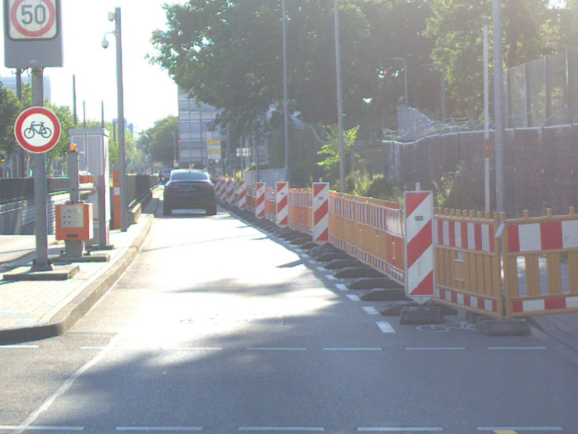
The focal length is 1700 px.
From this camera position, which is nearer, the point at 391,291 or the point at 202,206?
the point at 391,291

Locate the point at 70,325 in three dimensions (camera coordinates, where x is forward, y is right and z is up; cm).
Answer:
(1558, -200, -99)

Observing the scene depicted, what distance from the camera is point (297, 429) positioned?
33.5ft

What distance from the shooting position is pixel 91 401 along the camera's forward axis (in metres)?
11.5

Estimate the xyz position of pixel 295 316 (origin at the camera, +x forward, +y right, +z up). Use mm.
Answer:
(17957, 71, -1042)

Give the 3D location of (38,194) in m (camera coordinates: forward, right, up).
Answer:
(75.47, -11.10, 1.00)

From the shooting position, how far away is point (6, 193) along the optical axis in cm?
6212

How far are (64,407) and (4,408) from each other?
1.27 feet

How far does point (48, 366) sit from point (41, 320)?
8.56ft

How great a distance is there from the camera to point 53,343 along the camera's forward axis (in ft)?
49.2

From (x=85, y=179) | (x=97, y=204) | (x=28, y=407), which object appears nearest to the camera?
(x=28, y=407)

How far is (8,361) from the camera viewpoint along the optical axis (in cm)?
1372

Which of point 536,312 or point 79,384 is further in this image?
point 536,312

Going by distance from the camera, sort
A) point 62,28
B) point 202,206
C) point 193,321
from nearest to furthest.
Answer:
point 193,321
point 62,28
point 202,206

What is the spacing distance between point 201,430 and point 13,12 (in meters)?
12.4

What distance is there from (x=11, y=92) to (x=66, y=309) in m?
60.2

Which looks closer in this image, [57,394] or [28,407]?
[28,407]

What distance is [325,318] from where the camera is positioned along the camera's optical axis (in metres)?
17.7

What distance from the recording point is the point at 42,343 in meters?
15.0

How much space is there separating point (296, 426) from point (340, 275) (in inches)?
569

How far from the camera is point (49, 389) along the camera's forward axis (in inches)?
470

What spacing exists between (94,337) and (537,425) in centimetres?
603

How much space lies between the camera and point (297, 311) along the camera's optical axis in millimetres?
18815
